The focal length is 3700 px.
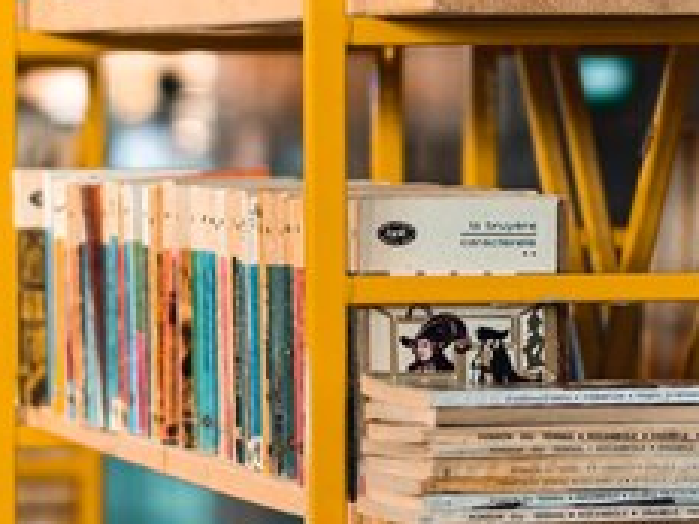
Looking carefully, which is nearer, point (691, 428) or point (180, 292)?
point (691, 428)

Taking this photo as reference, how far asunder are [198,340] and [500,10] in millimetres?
705

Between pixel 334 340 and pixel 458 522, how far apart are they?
0.23 metres

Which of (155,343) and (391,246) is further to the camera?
(155,343)

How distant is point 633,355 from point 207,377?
532 millimetres

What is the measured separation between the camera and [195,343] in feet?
12.2

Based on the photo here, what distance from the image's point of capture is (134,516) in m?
11.9

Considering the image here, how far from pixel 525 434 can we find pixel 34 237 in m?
1.29

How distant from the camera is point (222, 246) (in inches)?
142

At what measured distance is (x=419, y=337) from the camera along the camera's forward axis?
3.27m

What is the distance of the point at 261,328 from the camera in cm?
349

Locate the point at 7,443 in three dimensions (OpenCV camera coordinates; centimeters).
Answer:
(-40, 21, 428)

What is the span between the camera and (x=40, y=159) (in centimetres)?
611

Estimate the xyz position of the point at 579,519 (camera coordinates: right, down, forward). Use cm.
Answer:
(19, 22, 313)

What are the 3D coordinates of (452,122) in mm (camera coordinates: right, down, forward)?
(170, -230, 6149)

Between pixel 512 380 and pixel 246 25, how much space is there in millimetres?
606

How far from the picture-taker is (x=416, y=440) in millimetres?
3135

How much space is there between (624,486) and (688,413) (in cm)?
8

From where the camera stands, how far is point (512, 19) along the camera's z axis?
10.9 ft

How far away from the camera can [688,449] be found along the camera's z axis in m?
3.15

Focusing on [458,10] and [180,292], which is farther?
[180,292]
